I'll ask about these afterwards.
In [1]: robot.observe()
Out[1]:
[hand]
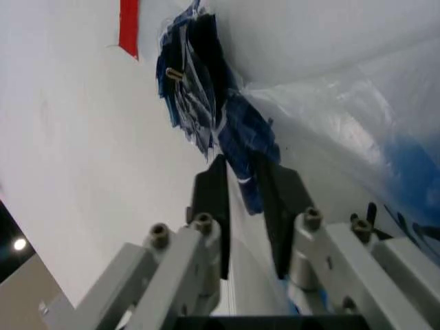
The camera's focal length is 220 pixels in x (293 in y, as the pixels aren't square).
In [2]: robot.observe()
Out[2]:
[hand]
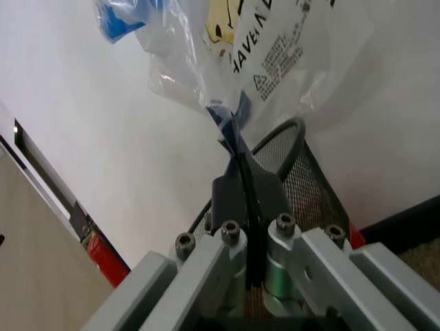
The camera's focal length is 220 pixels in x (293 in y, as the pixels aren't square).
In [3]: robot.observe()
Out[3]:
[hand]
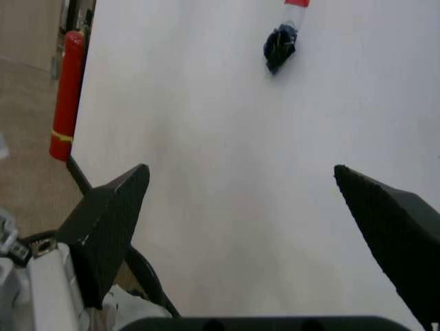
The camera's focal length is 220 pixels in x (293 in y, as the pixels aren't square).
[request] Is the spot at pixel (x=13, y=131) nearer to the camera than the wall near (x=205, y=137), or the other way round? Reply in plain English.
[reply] The wall near (x=205, y=137) is closer.
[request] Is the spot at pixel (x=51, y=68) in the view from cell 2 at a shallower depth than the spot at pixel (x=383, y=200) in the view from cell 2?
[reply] no
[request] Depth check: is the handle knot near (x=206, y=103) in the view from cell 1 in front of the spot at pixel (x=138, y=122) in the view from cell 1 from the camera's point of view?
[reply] yes
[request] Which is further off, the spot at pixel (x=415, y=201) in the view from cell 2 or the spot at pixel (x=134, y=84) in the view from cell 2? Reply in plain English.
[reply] It would be the spot at pixel (x=134, y=84) in the view from cell 2.
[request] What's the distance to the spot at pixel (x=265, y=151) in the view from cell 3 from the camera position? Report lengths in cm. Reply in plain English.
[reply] Close to 47.5 cm.
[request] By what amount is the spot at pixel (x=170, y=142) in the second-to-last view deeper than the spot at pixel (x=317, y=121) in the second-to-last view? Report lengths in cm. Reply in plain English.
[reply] By about 16.7 cm.
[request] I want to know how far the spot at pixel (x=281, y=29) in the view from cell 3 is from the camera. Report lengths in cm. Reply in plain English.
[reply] Somewhere near 42.8 cm.
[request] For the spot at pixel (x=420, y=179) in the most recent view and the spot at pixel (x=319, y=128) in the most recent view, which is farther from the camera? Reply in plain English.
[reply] My answer is the spot at pixel (x=319, y=128) in the most recent view.
